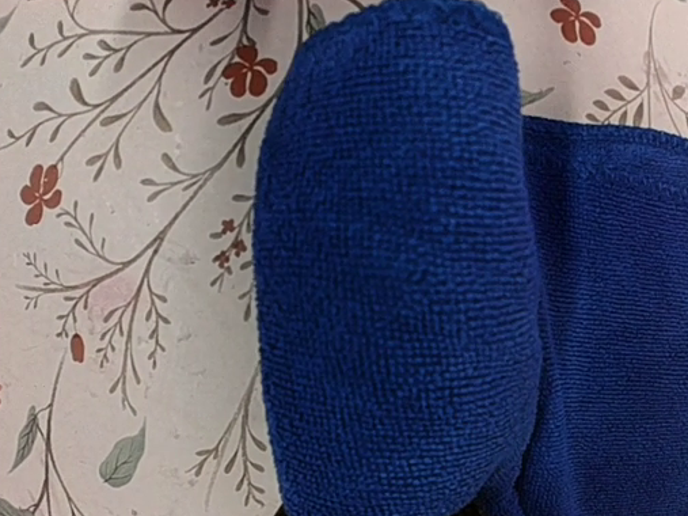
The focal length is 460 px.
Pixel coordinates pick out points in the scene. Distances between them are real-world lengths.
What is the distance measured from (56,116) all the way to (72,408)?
0.291 ft

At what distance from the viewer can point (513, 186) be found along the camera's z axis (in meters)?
0.060

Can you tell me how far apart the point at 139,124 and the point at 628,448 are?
0.533ft

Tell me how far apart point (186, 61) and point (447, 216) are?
98 millimetres

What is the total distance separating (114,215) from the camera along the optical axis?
0.119 m

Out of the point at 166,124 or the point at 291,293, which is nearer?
the point at 291,293

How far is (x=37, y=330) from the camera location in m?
0.120

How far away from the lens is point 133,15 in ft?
0.394

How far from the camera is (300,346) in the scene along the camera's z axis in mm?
64

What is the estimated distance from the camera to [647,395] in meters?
0.101

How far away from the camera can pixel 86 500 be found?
0.118 metres

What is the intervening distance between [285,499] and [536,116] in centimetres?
10.8

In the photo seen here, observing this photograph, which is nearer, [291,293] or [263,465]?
[291,293]

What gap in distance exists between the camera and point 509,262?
6.1 cm

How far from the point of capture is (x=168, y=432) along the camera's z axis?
11.7 cm

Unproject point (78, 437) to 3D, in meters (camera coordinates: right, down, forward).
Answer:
(-0.082, 0.054, 0.118)

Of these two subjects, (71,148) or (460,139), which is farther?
(71,148)

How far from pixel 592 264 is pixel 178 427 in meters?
0.117

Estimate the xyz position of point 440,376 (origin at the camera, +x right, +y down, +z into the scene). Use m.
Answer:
(0.013, 0.016, 0.060)

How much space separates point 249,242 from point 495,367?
7.4 cm

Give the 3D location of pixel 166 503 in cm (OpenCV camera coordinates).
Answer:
(-5.3, 7.1, 11.6)
